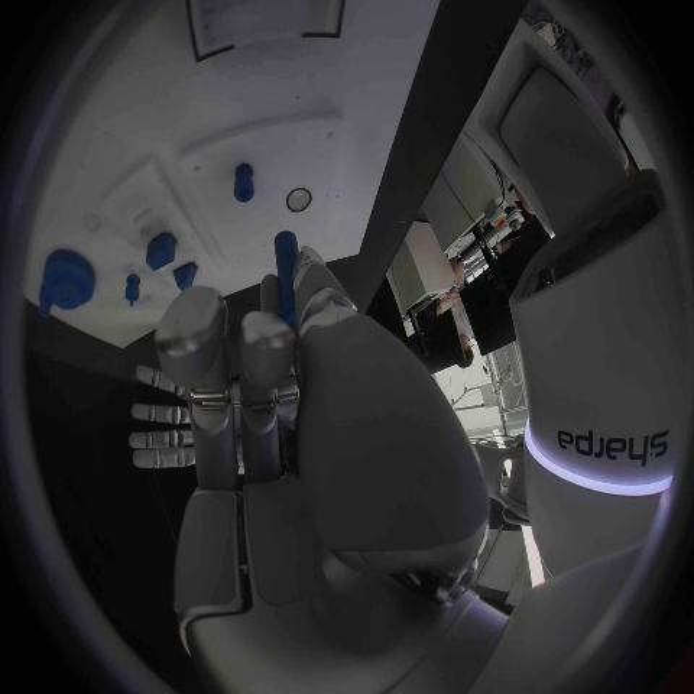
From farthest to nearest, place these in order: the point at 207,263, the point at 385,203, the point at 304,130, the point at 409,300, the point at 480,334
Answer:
the point at 409,300
the point at 480,334
the point at 385,203
the point at 207,263
the point at 304,130

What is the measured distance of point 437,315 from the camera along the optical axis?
1.520 metres

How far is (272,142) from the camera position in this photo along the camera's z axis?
0.093 metres

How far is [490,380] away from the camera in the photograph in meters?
2.384

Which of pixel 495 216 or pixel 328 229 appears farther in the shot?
pixel 495 216

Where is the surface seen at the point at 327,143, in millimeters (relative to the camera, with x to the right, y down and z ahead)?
(-11, -115, 109)

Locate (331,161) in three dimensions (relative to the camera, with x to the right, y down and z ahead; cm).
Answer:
(-0.8, -11.4, 12.3)

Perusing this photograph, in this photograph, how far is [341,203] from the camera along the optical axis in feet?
0.543

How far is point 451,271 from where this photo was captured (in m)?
1.452

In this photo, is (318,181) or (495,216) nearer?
(318,181)

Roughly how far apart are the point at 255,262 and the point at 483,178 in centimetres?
98.6

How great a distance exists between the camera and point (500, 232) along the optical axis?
675 mm

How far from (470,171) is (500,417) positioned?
2.929 m

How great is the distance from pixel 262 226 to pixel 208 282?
8.4 centimetres

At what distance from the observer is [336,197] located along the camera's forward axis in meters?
0.157

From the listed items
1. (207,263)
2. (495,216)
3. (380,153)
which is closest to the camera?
(380,153)

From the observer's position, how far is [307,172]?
12.4 cm

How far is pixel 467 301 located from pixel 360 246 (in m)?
1.044

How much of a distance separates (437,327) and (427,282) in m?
0.324

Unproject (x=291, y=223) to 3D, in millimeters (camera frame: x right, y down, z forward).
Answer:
(-47, -91, 163)

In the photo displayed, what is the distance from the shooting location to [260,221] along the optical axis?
0.482 feet

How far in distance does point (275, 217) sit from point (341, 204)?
64mm

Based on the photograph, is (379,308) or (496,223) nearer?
(496,223)
